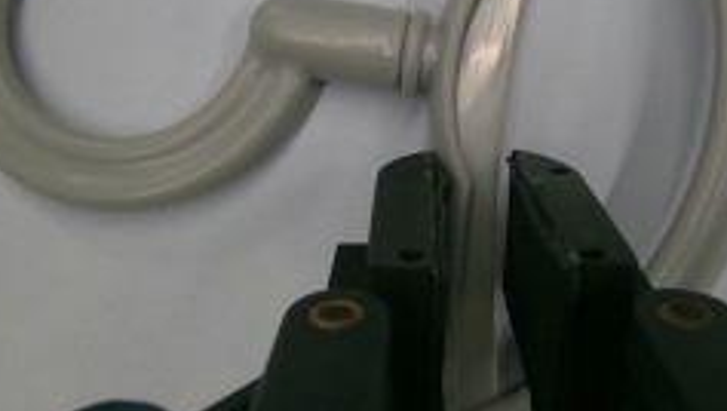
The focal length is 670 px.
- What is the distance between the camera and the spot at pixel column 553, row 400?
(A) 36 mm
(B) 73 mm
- B
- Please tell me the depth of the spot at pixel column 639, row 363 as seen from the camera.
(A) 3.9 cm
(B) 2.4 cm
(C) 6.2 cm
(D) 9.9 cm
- C
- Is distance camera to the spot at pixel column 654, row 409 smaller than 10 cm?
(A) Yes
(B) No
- A
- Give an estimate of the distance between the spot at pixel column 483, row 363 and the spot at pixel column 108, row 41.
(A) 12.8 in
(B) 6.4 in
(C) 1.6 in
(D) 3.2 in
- D
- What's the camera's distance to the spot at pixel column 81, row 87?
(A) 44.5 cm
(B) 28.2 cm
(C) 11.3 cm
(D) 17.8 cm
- C
